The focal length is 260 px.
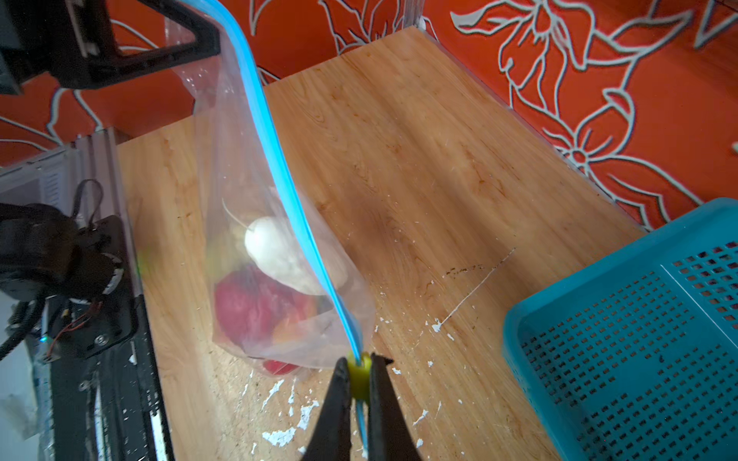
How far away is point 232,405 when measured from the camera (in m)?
0.32

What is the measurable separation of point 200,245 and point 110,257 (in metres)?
0.12

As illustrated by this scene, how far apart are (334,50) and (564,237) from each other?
62.8 cm

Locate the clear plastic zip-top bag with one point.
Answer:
(239, 179)

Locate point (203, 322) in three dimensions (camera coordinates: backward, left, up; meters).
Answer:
(-0.365, 0.220, -0.133)

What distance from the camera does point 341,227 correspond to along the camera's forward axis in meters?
0.42

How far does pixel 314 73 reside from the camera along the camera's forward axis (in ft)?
1.92

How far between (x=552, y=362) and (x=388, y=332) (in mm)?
213

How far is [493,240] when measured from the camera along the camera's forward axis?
40.9cm

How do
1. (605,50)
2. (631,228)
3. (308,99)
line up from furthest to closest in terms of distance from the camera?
1. (308,99)
2. (631,228)
3. (605,50)

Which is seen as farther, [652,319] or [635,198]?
[635,198]

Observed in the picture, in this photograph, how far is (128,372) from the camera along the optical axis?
342mm

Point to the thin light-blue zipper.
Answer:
[275, 160]

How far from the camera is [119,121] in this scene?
0.53 m

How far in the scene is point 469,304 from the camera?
1.209 feet

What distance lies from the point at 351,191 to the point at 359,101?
209 mm

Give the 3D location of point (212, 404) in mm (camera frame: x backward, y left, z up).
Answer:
(-324, 184, -214)

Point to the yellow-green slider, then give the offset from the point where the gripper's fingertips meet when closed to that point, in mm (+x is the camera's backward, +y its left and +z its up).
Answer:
(358,377), offset (7, 0, 2)

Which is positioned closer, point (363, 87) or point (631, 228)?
point (631, 228)

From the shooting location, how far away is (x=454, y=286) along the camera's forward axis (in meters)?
0.38
